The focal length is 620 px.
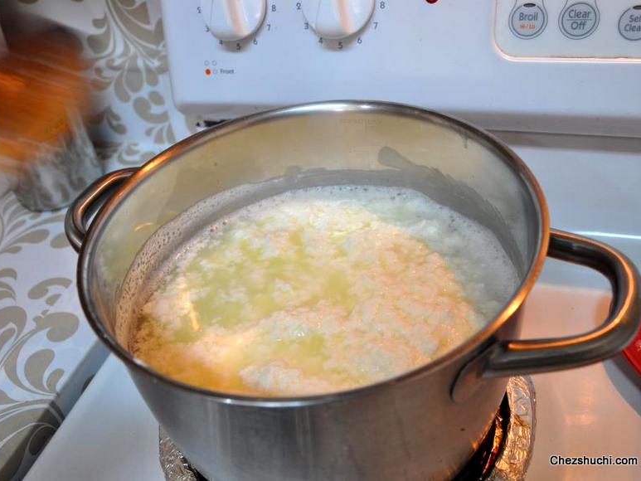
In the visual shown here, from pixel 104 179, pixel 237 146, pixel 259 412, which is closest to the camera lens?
pixel 259 412

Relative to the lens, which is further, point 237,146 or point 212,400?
point 237,146

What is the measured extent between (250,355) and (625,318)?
304mm

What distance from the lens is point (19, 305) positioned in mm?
749

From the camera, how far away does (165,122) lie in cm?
97

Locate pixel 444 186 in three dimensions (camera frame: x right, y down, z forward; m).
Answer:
(0.13, -0.06, 0.66)

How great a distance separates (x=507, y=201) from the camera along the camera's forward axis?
1.77 feet

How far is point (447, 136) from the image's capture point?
1.91 feet

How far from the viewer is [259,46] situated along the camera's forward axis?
63 centimetres

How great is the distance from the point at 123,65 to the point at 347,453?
28.8 inches

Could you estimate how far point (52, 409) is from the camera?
0.64 m

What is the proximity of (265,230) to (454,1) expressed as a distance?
0.31 meters

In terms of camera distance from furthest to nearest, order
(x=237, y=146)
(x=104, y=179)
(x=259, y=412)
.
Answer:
(x=237, y=146), (x=104, y=179), (x=259, y=412)

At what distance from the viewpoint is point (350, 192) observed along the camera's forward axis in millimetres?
723

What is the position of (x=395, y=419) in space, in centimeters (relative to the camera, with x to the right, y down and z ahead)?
(4, 10, 36)

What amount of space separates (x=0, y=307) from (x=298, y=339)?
424 millimetres

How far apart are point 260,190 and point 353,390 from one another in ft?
1.38

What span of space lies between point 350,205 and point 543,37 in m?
0.27

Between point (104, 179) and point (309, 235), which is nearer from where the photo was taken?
point (104, 179)

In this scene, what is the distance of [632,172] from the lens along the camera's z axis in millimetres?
649

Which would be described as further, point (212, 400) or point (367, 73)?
point (367, 73)

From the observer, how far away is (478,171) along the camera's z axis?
0.58 meters

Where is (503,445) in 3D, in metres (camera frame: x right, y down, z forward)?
(0.16, 0.17, 0.52)
